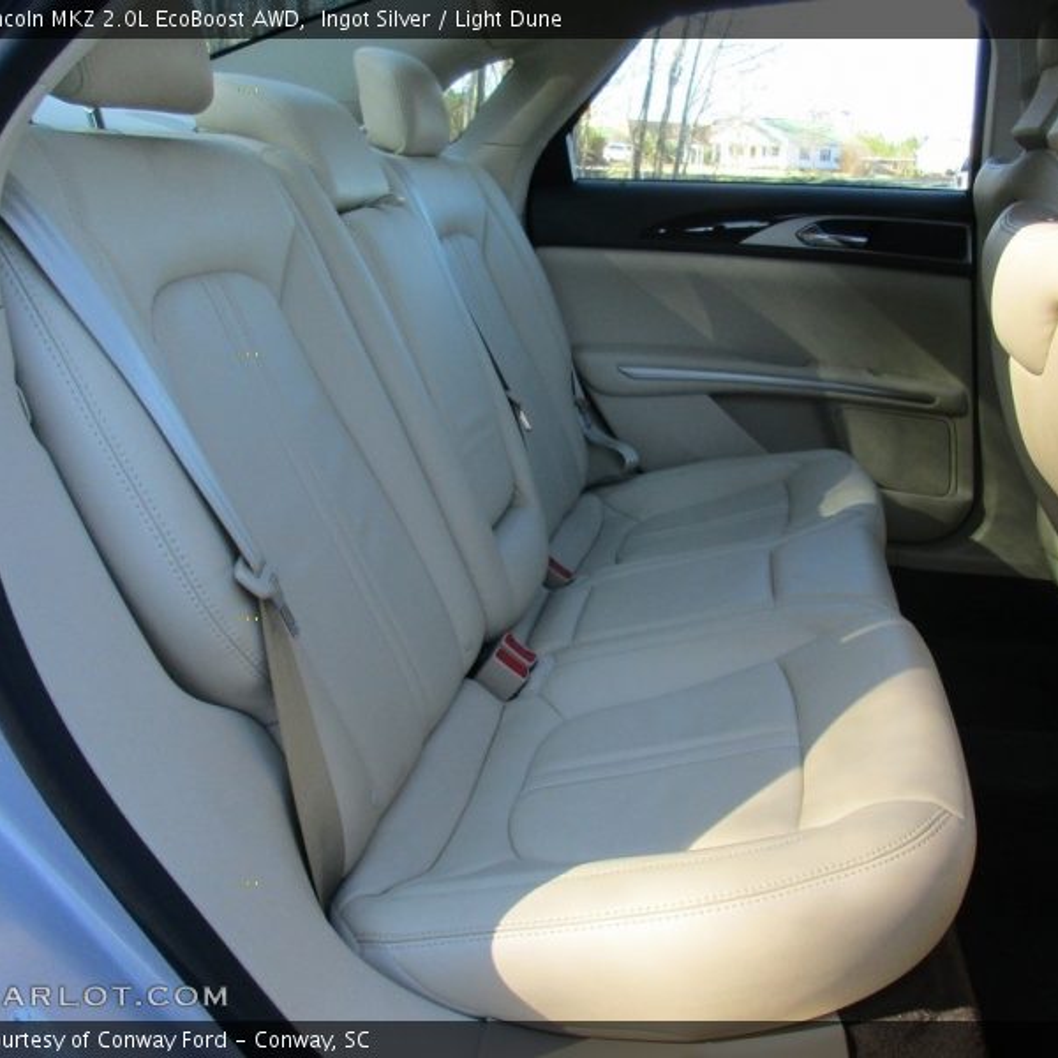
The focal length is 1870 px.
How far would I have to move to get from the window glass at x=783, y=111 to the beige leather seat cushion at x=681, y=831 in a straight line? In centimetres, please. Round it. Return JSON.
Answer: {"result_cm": 130}
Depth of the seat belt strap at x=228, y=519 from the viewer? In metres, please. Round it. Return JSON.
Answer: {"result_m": 1.37}
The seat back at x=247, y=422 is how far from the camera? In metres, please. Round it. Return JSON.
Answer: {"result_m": 1.49}
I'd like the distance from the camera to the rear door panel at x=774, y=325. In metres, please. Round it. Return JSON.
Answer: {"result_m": 2.60}
